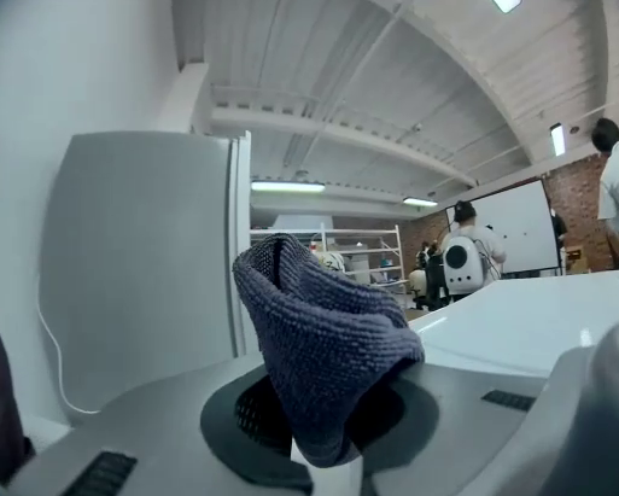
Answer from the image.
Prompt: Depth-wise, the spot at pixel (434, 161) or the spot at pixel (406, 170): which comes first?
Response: The spot at pixel (434, 161).

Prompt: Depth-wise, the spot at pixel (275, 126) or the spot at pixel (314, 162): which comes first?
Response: The spot at pixel (275, 126).

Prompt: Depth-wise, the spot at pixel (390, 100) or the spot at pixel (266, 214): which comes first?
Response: The spot at pixel (390, 100).

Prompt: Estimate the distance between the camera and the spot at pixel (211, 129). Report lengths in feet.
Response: 5.5 ft.

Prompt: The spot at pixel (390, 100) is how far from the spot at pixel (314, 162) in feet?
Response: 5.2 ft.

